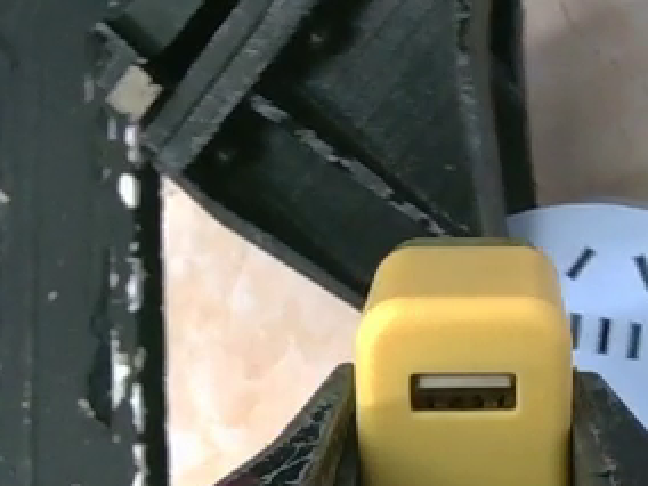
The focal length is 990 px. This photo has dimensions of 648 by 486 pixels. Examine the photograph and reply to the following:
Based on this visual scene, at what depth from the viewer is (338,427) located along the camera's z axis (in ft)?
0.39

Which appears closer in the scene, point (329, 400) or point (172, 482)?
point (329, 400)

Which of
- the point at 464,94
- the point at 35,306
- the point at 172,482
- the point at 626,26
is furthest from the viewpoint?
the point at 35,306

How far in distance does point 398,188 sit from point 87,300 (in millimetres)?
166

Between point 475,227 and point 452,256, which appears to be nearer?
point 452,256

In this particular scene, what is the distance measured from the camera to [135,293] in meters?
0.32

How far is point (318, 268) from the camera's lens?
20.1 cm

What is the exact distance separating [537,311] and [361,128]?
0.09 metres

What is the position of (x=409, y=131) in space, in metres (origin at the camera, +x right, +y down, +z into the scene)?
(0.017, -0.021, 0.190)

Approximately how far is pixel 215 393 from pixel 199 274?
0.04m

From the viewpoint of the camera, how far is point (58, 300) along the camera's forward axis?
337 millimetres

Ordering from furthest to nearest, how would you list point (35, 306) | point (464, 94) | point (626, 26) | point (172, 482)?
point (35, 306)
point (172, 482)
point (626, 26)
point (464, 94)

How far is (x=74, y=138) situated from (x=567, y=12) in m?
0.17

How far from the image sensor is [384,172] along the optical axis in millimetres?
194

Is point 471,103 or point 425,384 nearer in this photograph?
point 425,384

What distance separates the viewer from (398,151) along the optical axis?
0.629 feet

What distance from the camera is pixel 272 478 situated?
102 mm

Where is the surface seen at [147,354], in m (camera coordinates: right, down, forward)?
(-0.052, 0.034, 0.316)

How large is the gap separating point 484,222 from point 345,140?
0.03 metres

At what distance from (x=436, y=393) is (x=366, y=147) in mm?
85

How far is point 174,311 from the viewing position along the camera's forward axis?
31.6cm

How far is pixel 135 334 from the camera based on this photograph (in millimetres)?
320

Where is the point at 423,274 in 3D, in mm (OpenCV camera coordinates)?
(13, 4, 124)
